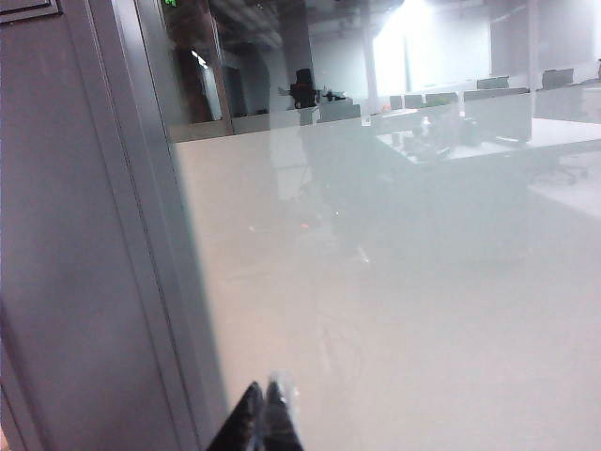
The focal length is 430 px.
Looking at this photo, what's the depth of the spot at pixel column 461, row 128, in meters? 0.501
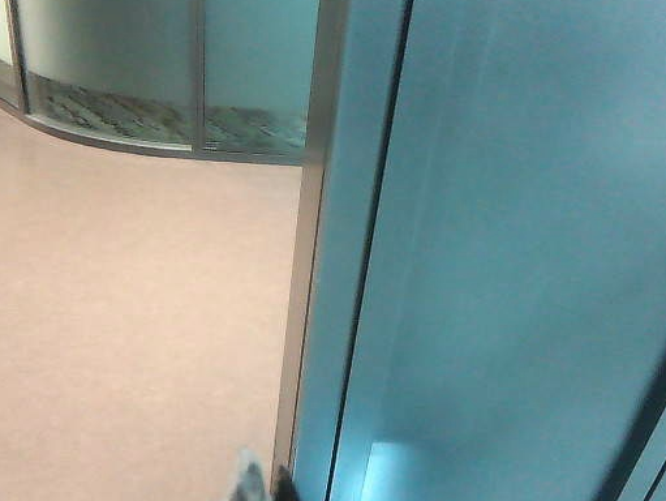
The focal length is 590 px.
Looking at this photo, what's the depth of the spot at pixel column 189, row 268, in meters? 1.833
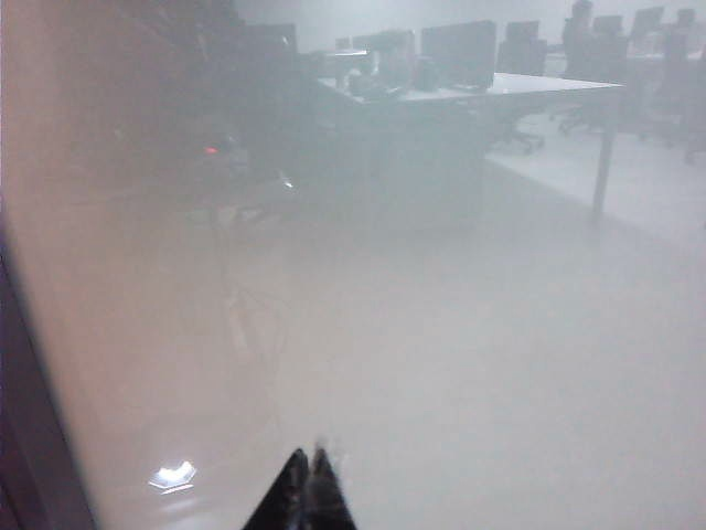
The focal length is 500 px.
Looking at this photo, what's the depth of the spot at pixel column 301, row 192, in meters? 0.268
